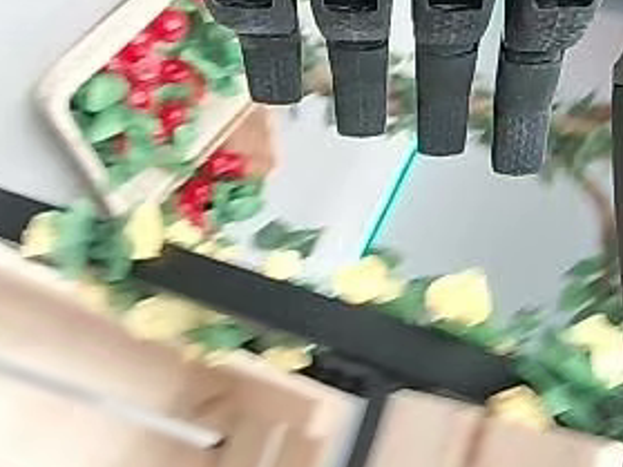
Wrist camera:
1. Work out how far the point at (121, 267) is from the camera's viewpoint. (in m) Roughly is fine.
0.39 m
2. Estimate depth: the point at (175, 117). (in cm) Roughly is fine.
111 cm
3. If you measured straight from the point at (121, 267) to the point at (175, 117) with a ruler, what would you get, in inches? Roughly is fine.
30 in
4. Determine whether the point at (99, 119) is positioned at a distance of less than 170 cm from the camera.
Yep
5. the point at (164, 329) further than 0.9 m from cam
Nope
